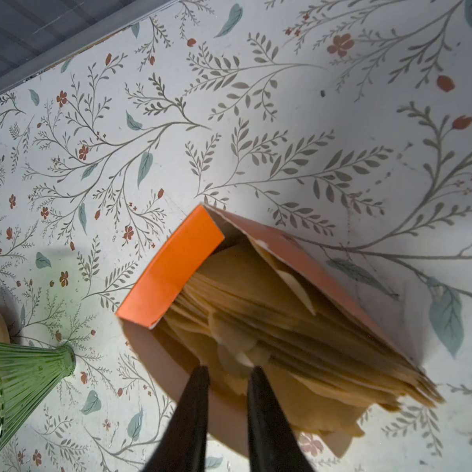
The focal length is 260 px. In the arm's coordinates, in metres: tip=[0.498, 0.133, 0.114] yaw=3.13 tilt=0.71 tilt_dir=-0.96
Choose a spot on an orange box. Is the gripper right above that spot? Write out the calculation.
Orange box: at (159, 282)
Spot straight below the gripper: (290, 319)
Offset right in the picture ≈ -0.021 m
Offset up in the picture ≈ 0.033 m
Picture right, in the arm's axes = (cos(yaw), sin(yaw)) = (cos(3.13), sin(3.13)) = (-1.000, 0.012)
Picture up, in the arm's axes = (-sin(yaw), cos(yaw)) = (-0.012, -1.000)
Move = offset right × picture right + offset up × picture up = -0.021 × (-1.000, 0.012) + 0.033 × (-0.012, -1.000) = (0.021, -0.033) m
Goal = tip + move = (0.498, 0.133) + (0.021, -0.033) = (0.519, 0.100) m
Length of the move = √(0.021² + (-0.033)²) = 0.039 m
Lined up (within 0.02 m)? 0.039 ≥ 0.02, so no
